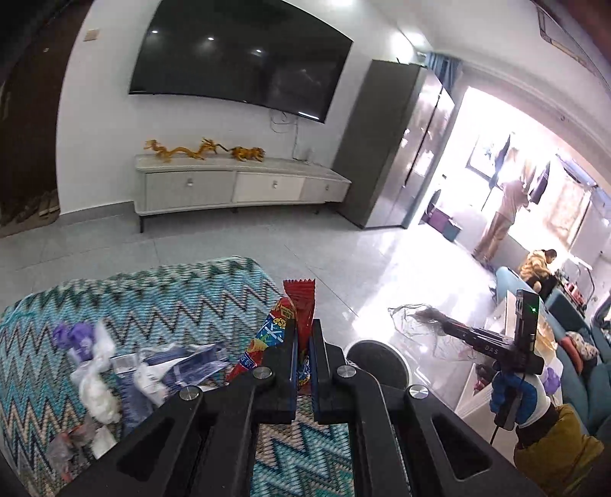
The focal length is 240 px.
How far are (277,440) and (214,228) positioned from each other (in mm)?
1393

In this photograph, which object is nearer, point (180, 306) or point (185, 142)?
point (180, 306)

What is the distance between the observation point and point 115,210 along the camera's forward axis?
1178 mm

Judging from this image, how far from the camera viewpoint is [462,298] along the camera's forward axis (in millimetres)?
1761

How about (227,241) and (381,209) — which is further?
(381,209)

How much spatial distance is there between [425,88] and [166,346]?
2.336m

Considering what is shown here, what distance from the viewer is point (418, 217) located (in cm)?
277.0

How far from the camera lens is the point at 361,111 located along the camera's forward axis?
184.3 centimetres

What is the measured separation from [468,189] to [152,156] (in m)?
4.256

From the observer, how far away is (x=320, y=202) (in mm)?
2043

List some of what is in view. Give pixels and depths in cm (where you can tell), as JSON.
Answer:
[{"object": "zigzag-cloth bench", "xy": [160, 298], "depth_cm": 33.5}, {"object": "television wall", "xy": [244, 57]}, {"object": "red snack wrapper", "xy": [300, 306], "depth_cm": 11.4}]

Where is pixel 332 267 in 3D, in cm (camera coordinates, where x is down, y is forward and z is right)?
(0.6, 148.4, 19.5)

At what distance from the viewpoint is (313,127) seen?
1.799 meters

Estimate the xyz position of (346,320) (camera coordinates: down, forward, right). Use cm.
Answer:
(26.7, 113.0, 22.2)

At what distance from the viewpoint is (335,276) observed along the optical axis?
55.30 inches

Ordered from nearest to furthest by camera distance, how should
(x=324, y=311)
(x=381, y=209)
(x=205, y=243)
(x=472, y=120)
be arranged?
1. (x=324, y=311)
2. (x=205, y=243)
3. (x=381, y=209)
4. (x=472, y=120)

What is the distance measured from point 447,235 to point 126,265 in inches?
155.84

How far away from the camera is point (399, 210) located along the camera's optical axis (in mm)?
2398
